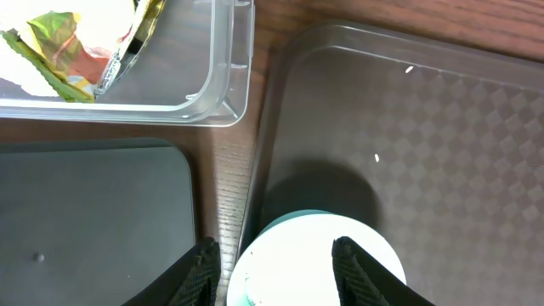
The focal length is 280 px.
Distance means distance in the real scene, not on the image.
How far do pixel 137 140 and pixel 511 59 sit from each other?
0.30 metres

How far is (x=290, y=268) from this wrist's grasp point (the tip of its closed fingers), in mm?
133

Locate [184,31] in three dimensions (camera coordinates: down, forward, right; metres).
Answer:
(-0.092, 0.207, -0.068)

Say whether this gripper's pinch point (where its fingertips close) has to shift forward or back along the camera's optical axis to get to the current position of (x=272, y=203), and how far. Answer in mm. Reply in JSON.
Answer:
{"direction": "forward", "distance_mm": 127}

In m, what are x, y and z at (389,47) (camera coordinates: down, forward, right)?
(-0.082, 0.212, 0.089)

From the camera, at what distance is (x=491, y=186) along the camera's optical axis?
0.752ft

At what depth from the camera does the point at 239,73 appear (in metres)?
0.21

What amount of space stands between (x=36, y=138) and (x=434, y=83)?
0.32 meters

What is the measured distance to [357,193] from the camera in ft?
0.74

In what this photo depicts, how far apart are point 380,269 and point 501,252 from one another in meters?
0.24

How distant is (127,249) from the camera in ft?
0.72

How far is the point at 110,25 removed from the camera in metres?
0.17

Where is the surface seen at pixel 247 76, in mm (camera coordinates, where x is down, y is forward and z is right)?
(-60, 213, -20)

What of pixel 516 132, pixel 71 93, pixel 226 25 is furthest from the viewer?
pixel 516 132

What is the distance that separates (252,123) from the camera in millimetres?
218

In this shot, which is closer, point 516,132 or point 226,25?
point 226,25

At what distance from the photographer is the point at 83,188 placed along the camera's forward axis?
215 millimetres

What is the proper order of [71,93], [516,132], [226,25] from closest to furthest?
[71,93] → [226,25] → [516,132]

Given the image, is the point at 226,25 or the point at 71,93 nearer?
the point at 71,93

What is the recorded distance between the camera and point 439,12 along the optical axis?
0.22m

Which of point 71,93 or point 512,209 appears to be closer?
point 71,93

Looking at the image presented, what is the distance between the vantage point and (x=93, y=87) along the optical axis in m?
0.16

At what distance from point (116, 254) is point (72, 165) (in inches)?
3.10

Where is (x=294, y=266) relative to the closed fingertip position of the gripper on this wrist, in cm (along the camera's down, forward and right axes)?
(5.5, 12.0, 1.7)

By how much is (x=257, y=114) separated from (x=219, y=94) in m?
0.03

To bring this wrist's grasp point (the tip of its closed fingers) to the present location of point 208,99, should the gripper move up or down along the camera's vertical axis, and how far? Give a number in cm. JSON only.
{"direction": "up", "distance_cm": 6.7}

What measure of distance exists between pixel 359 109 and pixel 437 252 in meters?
0.14
